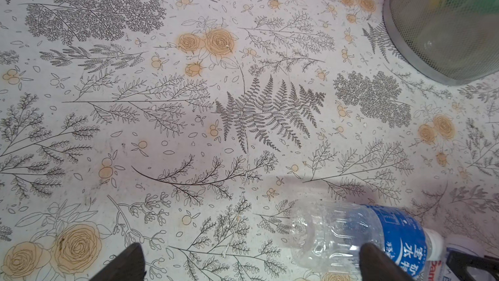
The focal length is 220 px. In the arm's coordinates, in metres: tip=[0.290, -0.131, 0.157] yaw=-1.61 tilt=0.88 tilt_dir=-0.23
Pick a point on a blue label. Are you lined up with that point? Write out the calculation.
Blue label: pixel (404, 236)
Spot straight below the gripper: (223, 235)
Offset right in the picture: about 0.160 m
Offset up in the picture: about 0.000 m
Picture right, in the arm's axes = (cos(yaw), sin(yaw)) = (cos(-1.61), sin(-1.61)) = (-0.039, -0.999)
Picture up, in the arm's axes = (-sin(yaw), cos(yaw)) = (0.999, -0.039)
Move = offset right * picture right + offset up * picture up = 0.160 * (-0.039, -0.999) + 0.000 * (0.999, -0.039) = (-0.006, -0.160) m
Target = tip + move = (0.290, -0.131) + (-0.006, -0.160) = (0.284, -0.291) m
Length of the move = sqrt((-0.006)^2 + (-0.160)^2) = 0.160 m
Lined up (within 0.02 m)? 0.160 >= 0.02, so no
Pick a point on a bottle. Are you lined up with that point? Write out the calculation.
Bottle: pixel (332, 228)
Spot straight below the gripper: (223, 235)
Offset right in the picture: about 0.092 m
Offset up in the picture: about 0.007 m
Picture right, in the arm's axes = (cos(yaw), sin(yaw)) = (cos(-1.61), sin(-1.61)) = (-0.039, -0.999)
Picture up, in the arm's axes = (-sin(yaw), cos(yaw)) = (0.999, -0.039)
Move = offset right * picture right + offset up * picture up = 0.092 * (-0.039, -0.999) + 0.007 * (0.999, -0.039) = (0.003, -0.092) m
Target = tip + move = (0.290, -0.131) + (0.003, -0.092) = (0.293, -0.223) m
Length of the move = sqrt(0.003^2 + (-0.092)^2) = 0.092 m
Lined up (within 0.02 m)? 0.092 >= 0.02, so no
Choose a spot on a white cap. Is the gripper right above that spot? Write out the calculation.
White cap: pixel (432, 236)
Spot straight below the gripper: (223, 235)
Offset right in the picture: about 0.213 m
Offset up in the picture: about -0.002 m
Picture right, in the arm's axes = (cos(yaw), sin(yaw)) = (cos(-1.61), sin(-1.61)) = (-0.039, -0.999)
Picture up, in the arm's axes = (-sin(yaw), cos(yaw)) = (0.999, -0.039)
Move = offset right * picture right + offset up * picture up = 0.213 * (-0.039, -0.999) + (-0.002) * (0.999, -0.039) = (-0.010, -0.213) m
Target = tip + move = (0.290, -0.131) + (-0.010, -0.213) = (0.280, -0.344) m
Length of the move = sqrt((-0.010)^2 + (-0.213)^2) = 0.213 m
Lined up (within 0.02 m)? 0.213 >= 0.02, so no
